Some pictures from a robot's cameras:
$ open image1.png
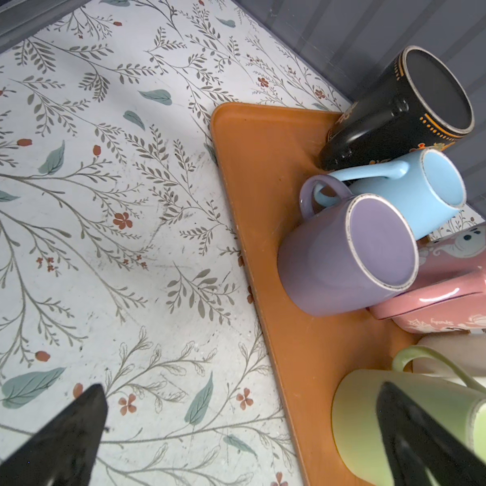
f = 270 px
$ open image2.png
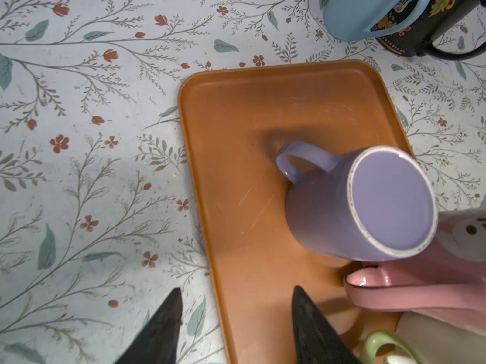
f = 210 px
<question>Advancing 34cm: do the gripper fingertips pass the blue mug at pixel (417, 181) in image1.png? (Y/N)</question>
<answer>Y</answer>
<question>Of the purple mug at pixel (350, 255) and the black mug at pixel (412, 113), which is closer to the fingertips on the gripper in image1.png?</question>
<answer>purple mug</answer>
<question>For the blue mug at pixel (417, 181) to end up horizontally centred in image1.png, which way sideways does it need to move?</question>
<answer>left</answer>
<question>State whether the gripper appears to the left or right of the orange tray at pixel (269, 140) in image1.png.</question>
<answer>left</answer>
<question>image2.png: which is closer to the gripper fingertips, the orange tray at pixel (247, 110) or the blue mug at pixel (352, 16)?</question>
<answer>orange tray</answer>
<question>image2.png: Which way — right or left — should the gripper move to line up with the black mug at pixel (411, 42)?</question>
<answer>right</answer>
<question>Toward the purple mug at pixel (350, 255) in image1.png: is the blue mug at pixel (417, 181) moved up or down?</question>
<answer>down</answer>
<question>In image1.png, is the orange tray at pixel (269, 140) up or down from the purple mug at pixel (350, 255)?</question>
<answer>up</answer>
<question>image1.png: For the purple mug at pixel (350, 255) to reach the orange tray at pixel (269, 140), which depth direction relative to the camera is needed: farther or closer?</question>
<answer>farther</answer>
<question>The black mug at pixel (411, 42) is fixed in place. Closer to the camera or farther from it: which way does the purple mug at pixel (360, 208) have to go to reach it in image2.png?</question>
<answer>farther</answer>
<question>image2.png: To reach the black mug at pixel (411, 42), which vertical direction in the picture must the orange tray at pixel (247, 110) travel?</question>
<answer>up</answer>
